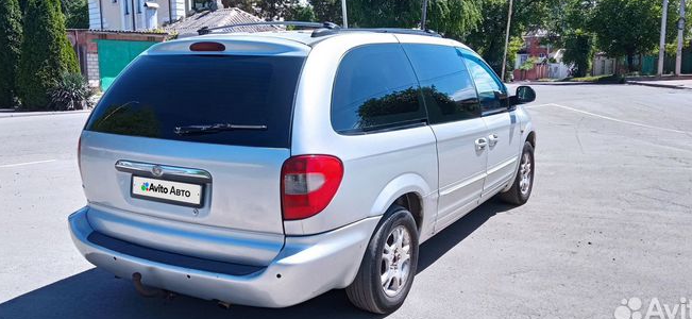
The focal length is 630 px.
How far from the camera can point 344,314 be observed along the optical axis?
409 cm

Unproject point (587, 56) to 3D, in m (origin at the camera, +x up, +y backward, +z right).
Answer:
(8.91, -55.01, 20.96)

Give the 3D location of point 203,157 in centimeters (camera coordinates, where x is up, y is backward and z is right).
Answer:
(1, -342, -77)

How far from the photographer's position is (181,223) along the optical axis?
356cm

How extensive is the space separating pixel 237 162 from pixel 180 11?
49046 mm

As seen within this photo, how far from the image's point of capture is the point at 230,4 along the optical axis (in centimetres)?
4694

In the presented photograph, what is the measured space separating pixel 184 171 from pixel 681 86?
34.5 meters

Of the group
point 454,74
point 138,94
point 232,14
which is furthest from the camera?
point 232,14

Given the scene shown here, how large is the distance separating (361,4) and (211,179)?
41.4 meters

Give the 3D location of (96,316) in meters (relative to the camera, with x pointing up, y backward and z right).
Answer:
(-1.00, -4.05, -1.60)

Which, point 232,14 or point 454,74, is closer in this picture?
point 454,74

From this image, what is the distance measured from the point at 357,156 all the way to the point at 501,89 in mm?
2930

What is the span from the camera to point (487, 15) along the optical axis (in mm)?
56773

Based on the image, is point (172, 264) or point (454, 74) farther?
point (454, 74)

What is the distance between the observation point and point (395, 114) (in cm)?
412

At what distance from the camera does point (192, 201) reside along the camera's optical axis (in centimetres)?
349

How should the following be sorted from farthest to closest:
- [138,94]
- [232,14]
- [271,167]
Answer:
[232,14] > [138,94] > [271,167]

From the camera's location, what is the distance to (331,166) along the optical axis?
3.39 metres

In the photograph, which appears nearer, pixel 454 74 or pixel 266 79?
pixel 266 79

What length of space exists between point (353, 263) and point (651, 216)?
166 inches

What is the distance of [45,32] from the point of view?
21356 millimetres

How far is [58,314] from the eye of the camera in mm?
4080

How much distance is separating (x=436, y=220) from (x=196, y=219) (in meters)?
1.85
